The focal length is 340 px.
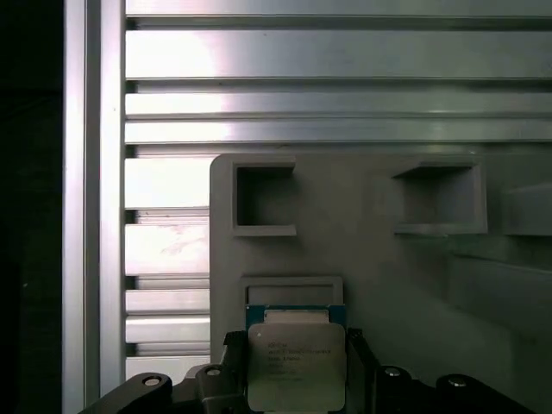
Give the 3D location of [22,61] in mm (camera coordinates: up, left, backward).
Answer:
(450, 760, -1024)

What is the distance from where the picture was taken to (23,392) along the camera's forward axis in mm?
1006

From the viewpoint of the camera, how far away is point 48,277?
3.337 feet

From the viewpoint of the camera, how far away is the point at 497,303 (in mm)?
164

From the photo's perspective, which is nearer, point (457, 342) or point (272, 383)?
point (272, 383)

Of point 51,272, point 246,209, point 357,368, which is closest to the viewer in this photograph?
point 357,368

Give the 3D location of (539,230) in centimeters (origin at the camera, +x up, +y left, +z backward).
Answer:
(-1.1, -14.2, -18.1)

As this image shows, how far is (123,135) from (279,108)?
9.8 cm

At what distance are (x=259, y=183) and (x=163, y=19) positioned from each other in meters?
0.120

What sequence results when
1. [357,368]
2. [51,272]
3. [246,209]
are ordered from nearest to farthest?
[357,368], [246,209], [51,272]

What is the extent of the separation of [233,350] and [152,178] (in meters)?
0.120

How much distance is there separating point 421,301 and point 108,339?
188mm

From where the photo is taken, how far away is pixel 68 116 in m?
0.207

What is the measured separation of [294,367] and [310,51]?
18.0 centimetres

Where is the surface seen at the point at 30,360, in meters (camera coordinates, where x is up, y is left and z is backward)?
(-0.448, 0.725, -1.008)

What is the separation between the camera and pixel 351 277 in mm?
202

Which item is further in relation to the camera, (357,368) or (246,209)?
(246,209)

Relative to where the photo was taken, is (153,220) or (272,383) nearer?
(272,383)

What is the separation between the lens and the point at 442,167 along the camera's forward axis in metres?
0.172

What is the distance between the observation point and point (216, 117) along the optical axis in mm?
211

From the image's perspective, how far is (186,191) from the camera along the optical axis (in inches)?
8.19

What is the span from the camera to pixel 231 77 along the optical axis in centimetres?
21.1
